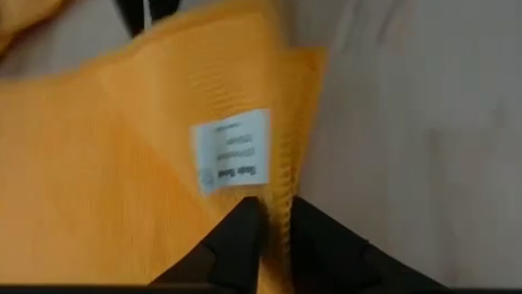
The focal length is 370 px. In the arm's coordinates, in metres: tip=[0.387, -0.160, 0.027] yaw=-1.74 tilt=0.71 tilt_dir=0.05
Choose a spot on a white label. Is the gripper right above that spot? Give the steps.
White label: at (233, 151)
Spot straight below the gripper: (285, 229)
Gap right in the image ≈ -0.014 m
Gap up in the image ≈ 0.020 m
Image right, in the arm's axes = (cos(yaw), sin(yaw)) = (cos(-1.74), sin(-1.74)) = (-0.168, -0.986)
Image up, in the arm's axes = (-sin(yaw), cos(yaw)) = (0.986, -0.168)
Move = gap right * image right + gap up * image up = -0.014 * (-0.168, -0.986) + 0.020 * (0.986, -0.168) = (0.022, 0.010) m
Goal = tip + move = (0.387, -0.160) + (0.022, 0.010) = (0.409, -0.150) m
Length of the move = sqrt(0.022^2 + 0.010^2) = 0.024 m
Lined up (within 0.02 m)? 0.024 >= 0.02, so no
